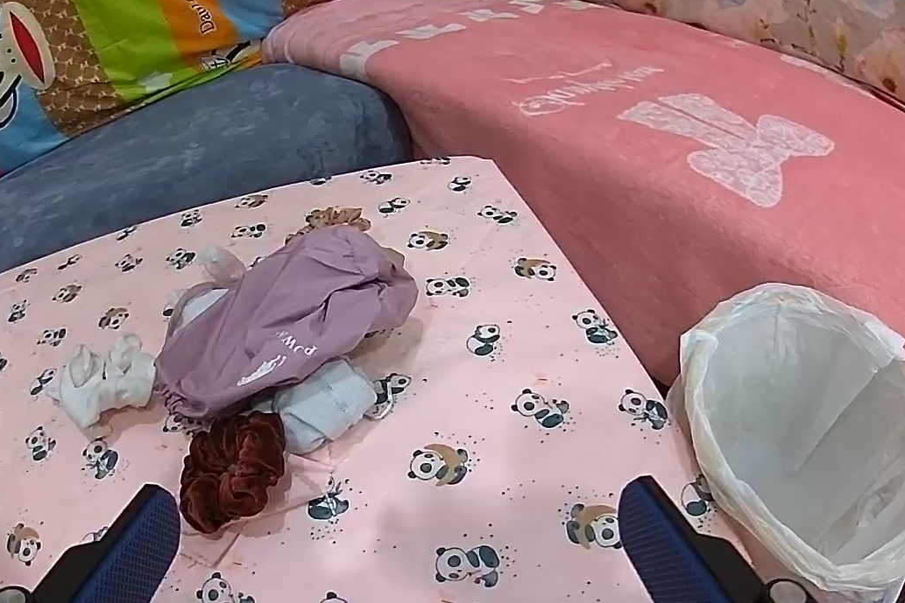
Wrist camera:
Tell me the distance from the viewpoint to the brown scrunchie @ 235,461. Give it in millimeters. 301 mm
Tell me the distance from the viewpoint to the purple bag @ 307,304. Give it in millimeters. 337 mm
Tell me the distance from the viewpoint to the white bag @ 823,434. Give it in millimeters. 382 mm
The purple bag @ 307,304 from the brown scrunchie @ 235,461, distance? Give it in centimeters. 10.8 cm
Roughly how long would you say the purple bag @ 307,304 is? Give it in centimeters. 17.6 cm
